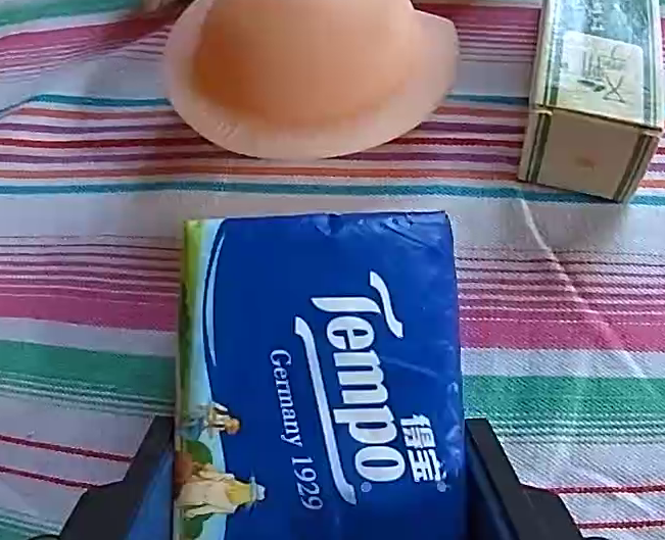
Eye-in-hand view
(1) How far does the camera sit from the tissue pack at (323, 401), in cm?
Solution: Around 10.5 cm
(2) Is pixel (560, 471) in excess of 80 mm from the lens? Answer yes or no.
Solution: Yes
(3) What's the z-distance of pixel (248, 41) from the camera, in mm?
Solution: Around 140 mm
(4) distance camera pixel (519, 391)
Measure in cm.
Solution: Around 13.1 cm
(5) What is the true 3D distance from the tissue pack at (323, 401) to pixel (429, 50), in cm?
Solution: Around 9.2 cm
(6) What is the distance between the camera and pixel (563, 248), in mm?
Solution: Around 144 mm
